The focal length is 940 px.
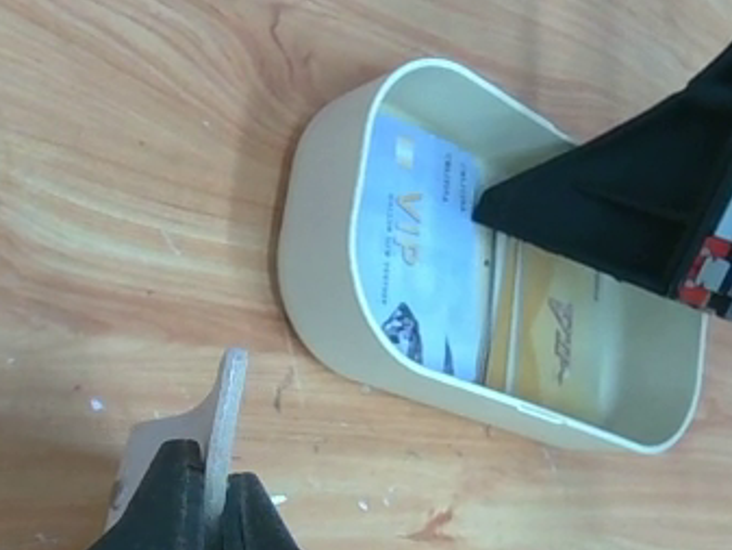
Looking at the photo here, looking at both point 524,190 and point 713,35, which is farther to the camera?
point 713,35

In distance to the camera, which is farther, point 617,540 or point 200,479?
point 617,540

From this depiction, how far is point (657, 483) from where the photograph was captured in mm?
444

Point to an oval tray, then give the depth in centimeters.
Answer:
(305, 264), 29.0 centimeters

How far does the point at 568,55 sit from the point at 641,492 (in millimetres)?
196

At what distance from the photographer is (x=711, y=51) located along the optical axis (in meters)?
0.523

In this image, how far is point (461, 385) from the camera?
11.59 inches

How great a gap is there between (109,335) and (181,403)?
0.031 m

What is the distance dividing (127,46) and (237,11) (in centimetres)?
4.6

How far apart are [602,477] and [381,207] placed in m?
0.172

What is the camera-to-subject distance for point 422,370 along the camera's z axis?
28.5 centimetres

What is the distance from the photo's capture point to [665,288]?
303mm

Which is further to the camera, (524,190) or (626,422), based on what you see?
(626,422)

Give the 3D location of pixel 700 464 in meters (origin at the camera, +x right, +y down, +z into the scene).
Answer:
(0.159, 0.092, 0.471)

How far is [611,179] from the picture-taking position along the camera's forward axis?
332 mm

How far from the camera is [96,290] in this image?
26.4cm

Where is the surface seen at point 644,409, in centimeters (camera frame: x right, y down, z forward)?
(11.1, 5.6, 39.6)

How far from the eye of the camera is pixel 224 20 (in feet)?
1.015
